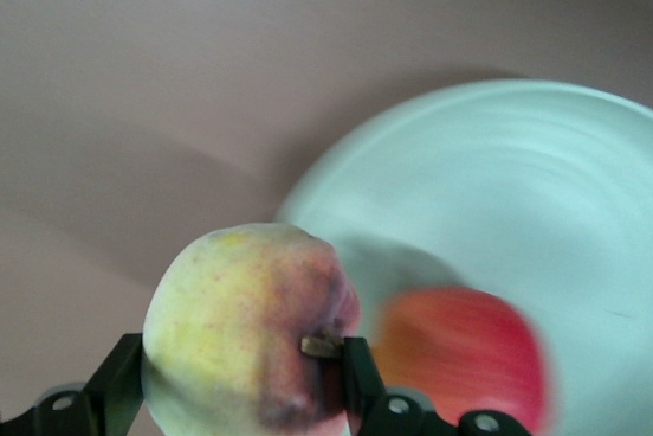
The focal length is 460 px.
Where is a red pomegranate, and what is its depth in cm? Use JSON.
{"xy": [463, 359], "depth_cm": 20.7}
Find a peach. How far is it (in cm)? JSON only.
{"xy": [245, 346], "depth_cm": 12.5}
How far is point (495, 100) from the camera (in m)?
0.211
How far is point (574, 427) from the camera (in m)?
0.252
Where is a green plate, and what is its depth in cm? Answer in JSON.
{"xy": [535, 174], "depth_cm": 22.2}
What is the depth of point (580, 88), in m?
0.204
